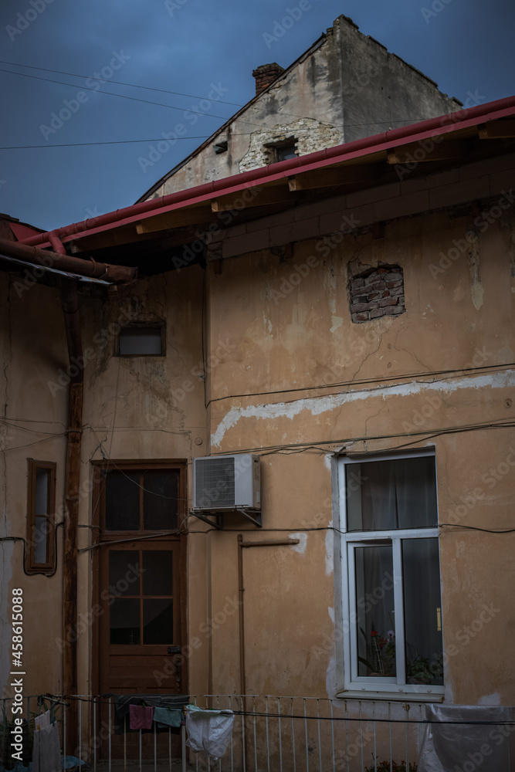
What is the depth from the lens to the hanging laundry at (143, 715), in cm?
732.8
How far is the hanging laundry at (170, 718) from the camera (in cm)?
714.8
